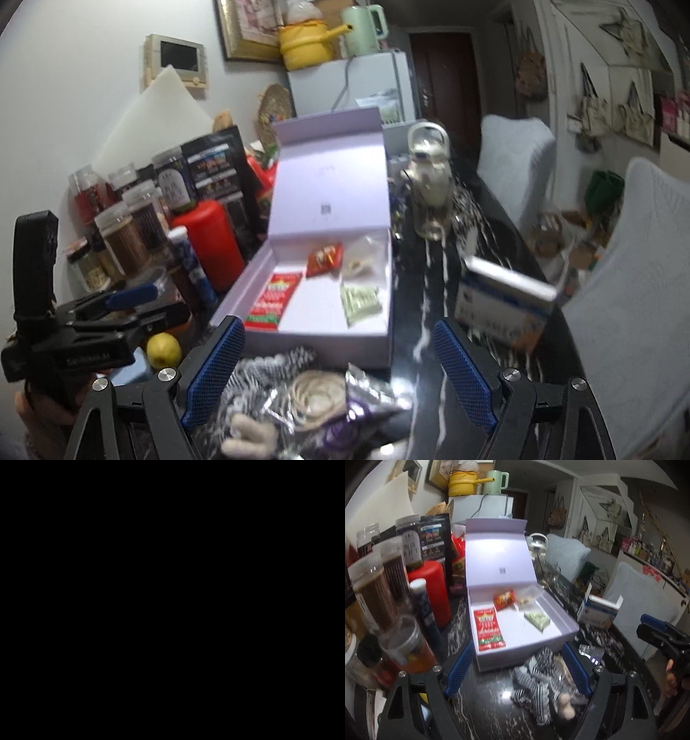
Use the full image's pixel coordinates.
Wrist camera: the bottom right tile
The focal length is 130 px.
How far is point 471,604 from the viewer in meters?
0.379

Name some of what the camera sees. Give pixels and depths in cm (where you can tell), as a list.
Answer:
- open white box (567, 630)
- dark worktop (483, 714): 15.7 cm

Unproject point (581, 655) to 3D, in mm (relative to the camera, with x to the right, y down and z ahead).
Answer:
(48, 37, 85)

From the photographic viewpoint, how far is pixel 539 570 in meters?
0.493

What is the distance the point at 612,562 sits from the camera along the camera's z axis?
5.477 feet

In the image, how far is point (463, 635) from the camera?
29.2cm

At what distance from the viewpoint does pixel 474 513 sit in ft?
2.559

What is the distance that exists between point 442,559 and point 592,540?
2.474 meters

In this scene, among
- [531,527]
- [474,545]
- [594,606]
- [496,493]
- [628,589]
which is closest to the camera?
[594,606]

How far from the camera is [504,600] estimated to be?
1.227 feet

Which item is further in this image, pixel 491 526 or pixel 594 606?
pixel 491 526

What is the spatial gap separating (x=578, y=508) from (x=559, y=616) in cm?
210.0

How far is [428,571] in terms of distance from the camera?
8.50 inches

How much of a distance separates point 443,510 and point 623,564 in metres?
0.836

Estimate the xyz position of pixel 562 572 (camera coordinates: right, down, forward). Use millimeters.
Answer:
(272, -196, 735)

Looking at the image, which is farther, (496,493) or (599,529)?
(599,529)

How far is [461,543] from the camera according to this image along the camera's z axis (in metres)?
0.466

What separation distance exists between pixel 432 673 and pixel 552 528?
8.873 ft
